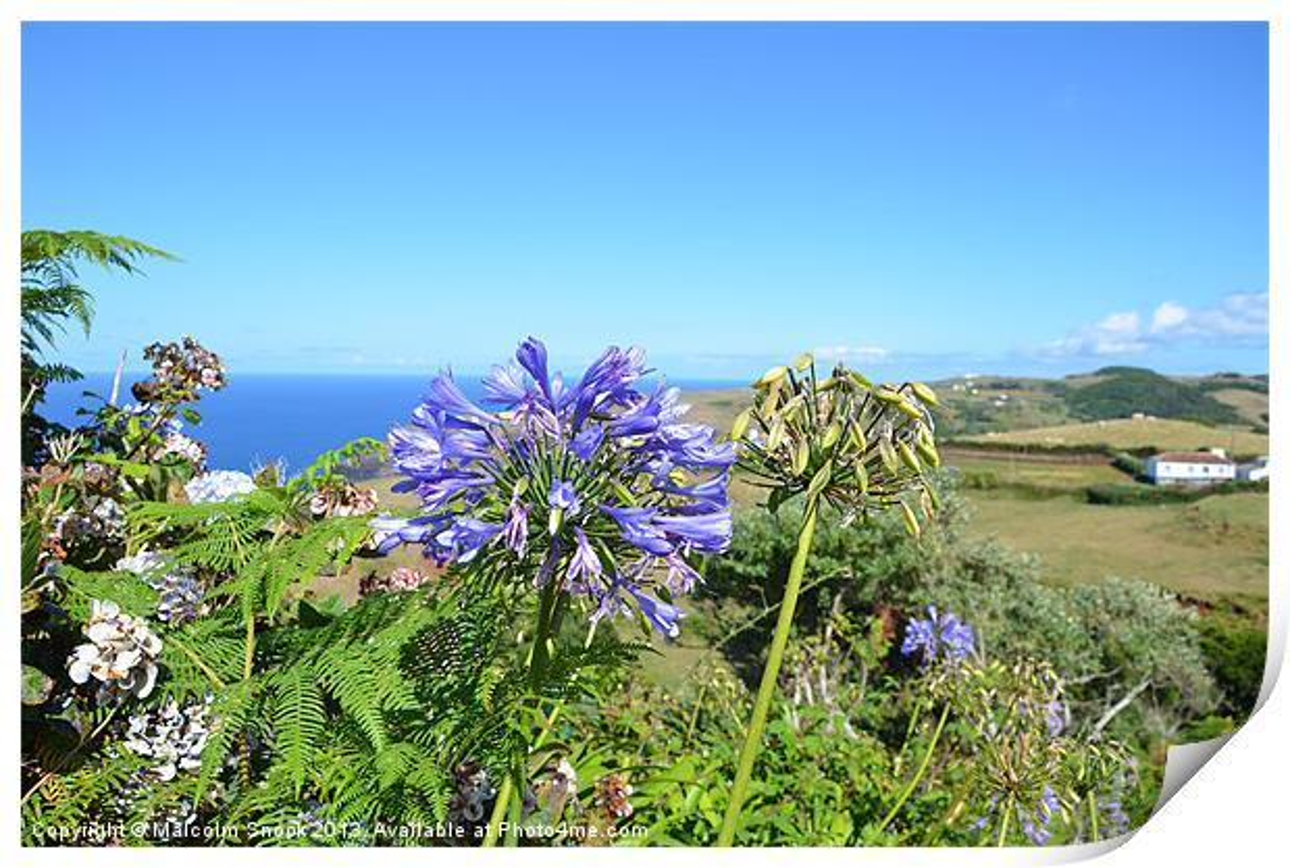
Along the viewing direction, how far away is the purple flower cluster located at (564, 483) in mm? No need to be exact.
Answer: 881
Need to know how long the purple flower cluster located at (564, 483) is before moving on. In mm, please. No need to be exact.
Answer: 192
